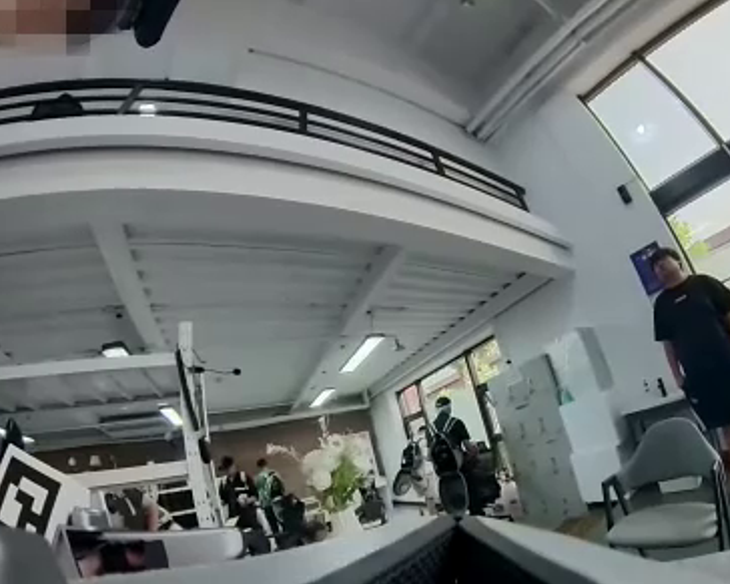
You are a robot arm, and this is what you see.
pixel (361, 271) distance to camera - 9.4 feet.
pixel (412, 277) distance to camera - 10.1 feet.
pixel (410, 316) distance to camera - 12.6 feet.
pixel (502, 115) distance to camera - 11.8 feet.
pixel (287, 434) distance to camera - 15.5 feet.
